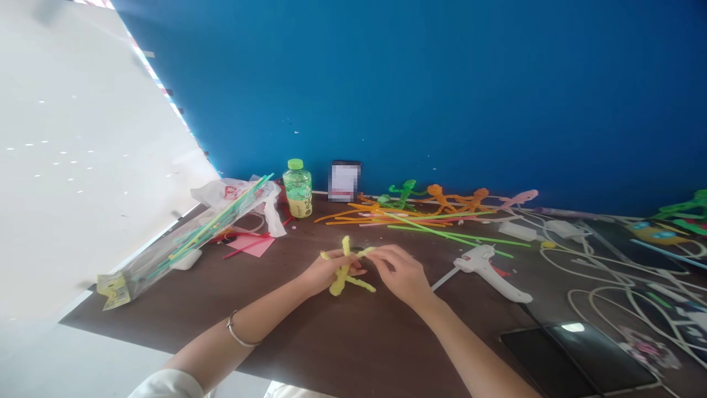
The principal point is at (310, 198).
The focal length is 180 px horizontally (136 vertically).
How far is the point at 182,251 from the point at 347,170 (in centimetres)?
45.3

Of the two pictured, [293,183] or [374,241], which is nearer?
[293,183]

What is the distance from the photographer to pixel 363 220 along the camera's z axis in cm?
46.1

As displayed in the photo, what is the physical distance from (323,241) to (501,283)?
0.334m

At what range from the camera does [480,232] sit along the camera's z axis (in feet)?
1.406

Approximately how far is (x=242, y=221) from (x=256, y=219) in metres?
0.036

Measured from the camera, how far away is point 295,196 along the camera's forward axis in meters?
0.401

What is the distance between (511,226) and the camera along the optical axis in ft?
1.401

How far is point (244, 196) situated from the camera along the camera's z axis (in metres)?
0.433

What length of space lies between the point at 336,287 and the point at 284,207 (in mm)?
284

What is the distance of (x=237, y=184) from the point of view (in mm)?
517

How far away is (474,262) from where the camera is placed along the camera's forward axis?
0.345 meters

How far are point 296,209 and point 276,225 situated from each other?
81 millimetres

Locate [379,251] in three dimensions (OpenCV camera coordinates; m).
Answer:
(0.109, 0.111, 0.280)

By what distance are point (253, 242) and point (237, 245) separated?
35 mm

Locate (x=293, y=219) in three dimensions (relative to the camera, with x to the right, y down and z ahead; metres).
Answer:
(-0.047, 0.076, 0.473)

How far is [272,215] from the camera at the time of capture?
386 millimetres

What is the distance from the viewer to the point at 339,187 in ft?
1.583

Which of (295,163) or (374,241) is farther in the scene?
(374,241)

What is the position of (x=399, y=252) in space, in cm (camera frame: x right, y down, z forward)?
(13.5, 10.9, 26.9)
